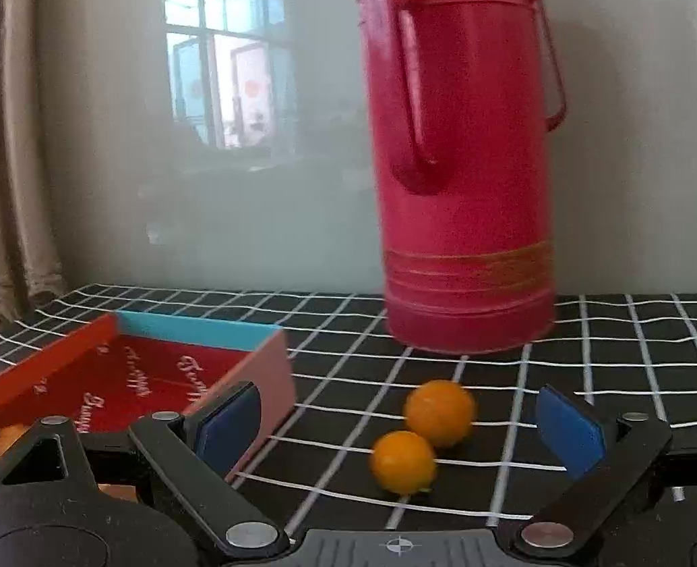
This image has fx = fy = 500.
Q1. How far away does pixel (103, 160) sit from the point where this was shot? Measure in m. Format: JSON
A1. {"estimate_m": 0.668}

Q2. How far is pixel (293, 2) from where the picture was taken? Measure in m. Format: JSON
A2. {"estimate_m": 0.495}

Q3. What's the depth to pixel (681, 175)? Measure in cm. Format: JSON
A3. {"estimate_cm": 39.6}

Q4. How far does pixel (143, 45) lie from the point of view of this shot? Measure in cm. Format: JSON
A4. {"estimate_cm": 58.8}

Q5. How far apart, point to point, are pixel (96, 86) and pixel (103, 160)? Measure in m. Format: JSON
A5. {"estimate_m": 0.113}

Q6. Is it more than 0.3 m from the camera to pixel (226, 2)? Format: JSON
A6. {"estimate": true}

